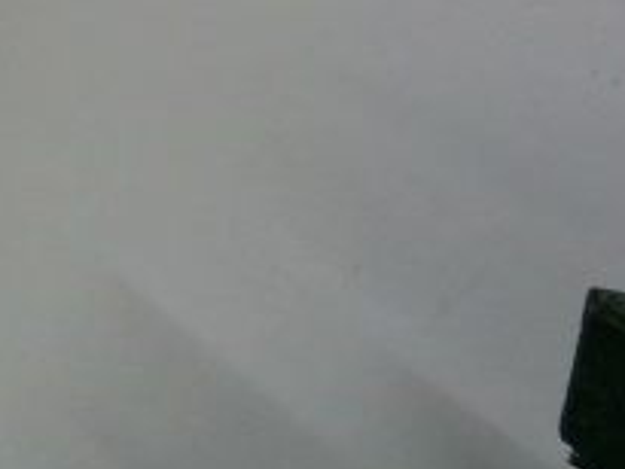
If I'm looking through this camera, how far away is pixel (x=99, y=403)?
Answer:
Maybe 12.5 cm.
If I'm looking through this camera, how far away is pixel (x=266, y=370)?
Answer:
Maybe 13.1 cm.
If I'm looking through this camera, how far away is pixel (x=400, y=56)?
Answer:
Maybe 17.8 cm.
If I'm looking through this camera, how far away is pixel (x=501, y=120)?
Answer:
Maybe 16.8 cm.
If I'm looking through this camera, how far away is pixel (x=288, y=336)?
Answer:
Maybe 13.5 cm.
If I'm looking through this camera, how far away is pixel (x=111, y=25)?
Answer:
Maybe 18.1 cm.
